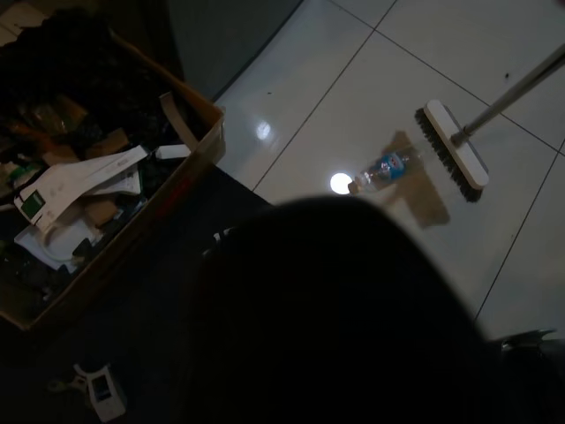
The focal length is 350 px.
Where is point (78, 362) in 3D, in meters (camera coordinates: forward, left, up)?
(0.666, 0.384, -0.282)

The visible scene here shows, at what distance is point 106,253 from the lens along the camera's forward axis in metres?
0.567

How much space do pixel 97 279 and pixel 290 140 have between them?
0.487 metres

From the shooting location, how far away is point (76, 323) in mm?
679

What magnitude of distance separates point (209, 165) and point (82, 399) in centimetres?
50.4

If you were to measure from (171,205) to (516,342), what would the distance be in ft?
1.980

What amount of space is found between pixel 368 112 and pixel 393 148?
4.15 inches

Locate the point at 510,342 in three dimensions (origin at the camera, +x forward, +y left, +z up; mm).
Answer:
(508, -333, -186)

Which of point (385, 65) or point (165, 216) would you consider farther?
point (385, 65)

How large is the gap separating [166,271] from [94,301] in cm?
14.4

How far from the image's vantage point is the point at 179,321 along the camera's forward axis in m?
0.704

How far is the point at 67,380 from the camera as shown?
2.168 ft

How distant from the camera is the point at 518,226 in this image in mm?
810

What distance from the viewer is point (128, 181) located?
1.949ft

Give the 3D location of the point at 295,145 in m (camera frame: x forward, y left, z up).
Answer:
(0.816, -0.032, 0.157)

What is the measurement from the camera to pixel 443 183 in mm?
825

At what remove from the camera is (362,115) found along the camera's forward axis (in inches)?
33.27

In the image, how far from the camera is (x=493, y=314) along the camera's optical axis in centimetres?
76.2

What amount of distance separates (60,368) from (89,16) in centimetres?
64.3

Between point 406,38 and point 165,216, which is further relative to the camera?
point 406,38
